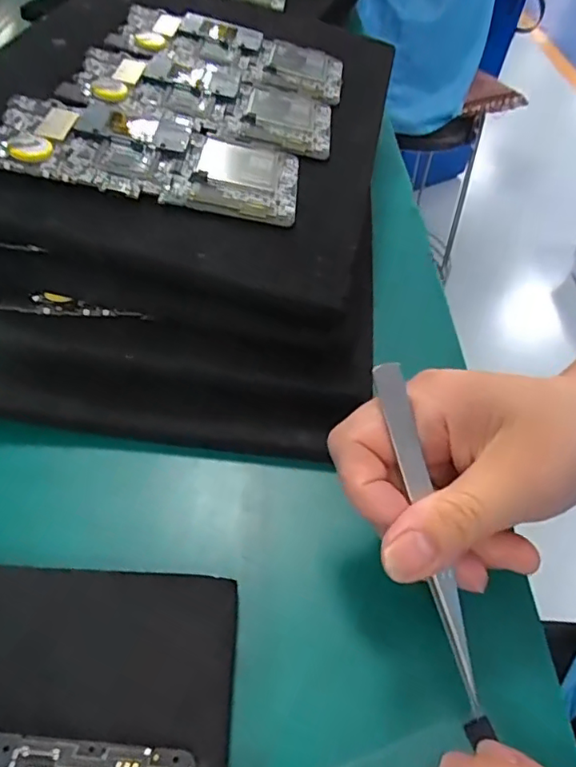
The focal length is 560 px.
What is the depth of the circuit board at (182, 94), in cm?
33.7
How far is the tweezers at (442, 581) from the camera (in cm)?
19.9
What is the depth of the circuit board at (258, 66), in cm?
38.8
